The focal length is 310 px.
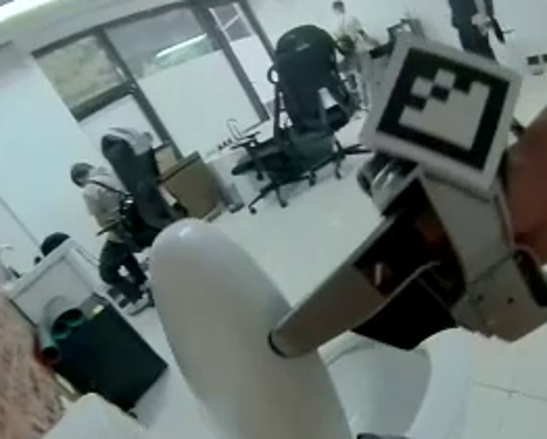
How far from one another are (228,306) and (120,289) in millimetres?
2418

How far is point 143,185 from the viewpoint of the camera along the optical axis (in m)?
2.039

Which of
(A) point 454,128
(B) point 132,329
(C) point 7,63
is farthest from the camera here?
(C) point 7,63

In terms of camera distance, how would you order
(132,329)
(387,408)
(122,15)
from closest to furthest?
(387,408) < (132,329) < (122,15)

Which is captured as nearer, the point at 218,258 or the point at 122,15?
the point at 218,258

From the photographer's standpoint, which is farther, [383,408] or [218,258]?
[383,408]

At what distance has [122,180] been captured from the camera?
2033 millimetres

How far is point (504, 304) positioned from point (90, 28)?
439.6cm

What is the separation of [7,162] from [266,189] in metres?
2.472

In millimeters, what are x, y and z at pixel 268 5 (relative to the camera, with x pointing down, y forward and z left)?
(-3439, 4767, 28)

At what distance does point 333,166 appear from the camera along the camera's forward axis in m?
3.224

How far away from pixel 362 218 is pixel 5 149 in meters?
3.087

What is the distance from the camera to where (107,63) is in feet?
10.876

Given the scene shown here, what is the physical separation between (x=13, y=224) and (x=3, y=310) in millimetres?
1737

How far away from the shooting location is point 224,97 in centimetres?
438.2

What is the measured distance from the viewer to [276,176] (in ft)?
10.040

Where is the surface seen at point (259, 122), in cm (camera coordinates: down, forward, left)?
(-145.2, 473.8, 18.9)

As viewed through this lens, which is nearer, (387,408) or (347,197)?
(387,408)

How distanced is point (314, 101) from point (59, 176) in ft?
7.902

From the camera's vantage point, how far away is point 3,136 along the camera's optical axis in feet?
7.695

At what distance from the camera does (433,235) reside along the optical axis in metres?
0.145

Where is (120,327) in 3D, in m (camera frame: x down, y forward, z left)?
(0.487, 1.306, 0.721)

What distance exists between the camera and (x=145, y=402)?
1288 millimetres
